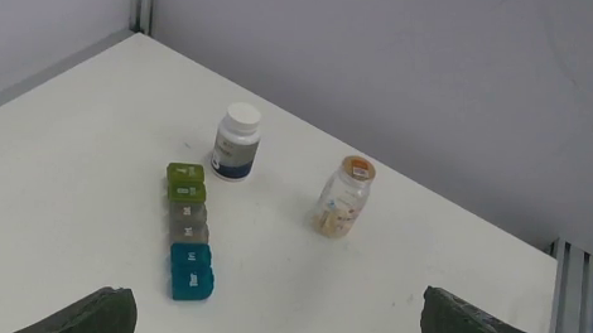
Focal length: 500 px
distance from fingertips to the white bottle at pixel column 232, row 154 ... 442 mm
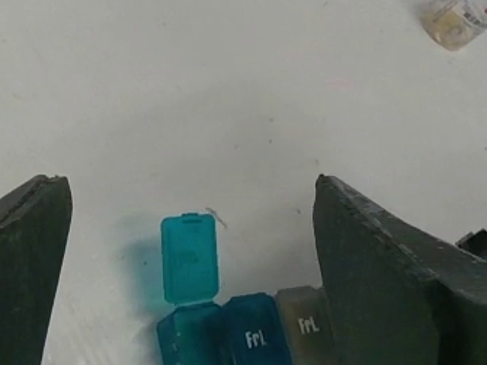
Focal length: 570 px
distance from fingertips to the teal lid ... 120 mm
